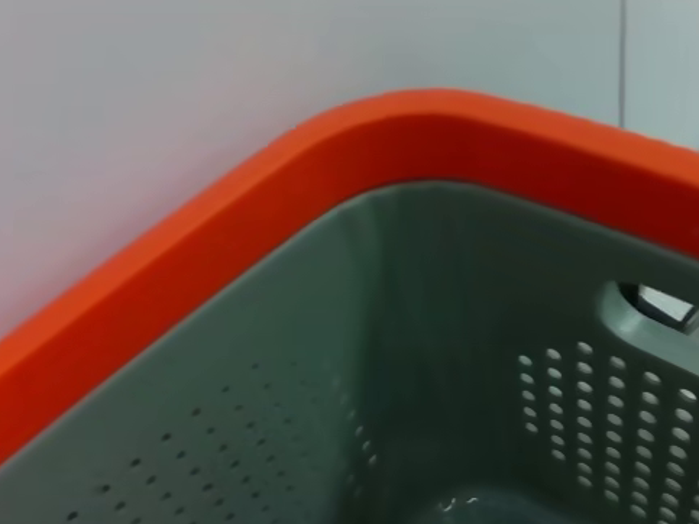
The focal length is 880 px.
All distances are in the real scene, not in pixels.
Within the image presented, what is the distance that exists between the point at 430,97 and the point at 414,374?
4.15 inches

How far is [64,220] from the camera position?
0.21 m

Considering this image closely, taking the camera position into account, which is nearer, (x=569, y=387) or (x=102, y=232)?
(x=102, y=232)

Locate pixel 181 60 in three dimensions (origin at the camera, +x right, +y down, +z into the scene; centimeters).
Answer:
(-3.9, -4.7, 20.8)

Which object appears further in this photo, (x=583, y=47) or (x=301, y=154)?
(x=583, y=47)

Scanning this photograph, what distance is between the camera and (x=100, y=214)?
21.2 centimetres

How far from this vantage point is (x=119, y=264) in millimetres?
209

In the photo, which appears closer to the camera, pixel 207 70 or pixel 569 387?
pixel 207 70

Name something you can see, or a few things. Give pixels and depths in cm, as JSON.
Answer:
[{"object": "orange handle clip", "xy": [356, 188], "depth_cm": 23.6}, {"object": "storage bin", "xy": [498, 420], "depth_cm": 30.9}]

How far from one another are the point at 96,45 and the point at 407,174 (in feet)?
0.28

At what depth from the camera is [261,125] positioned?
234 millimetres

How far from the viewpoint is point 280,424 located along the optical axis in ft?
0.88

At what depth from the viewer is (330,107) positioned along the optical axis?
0.814ft

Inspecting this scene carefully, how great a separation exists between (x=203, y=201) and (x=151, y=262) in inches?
0.79

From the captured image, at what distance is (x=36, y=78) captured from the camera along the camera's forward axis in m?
0.19

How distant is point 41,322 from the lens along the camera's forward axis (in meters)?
0.20

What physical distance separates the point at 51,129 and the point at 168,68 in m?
0.03

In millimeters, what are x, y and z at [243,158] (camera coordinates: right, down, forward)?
(-28, -27, 234)
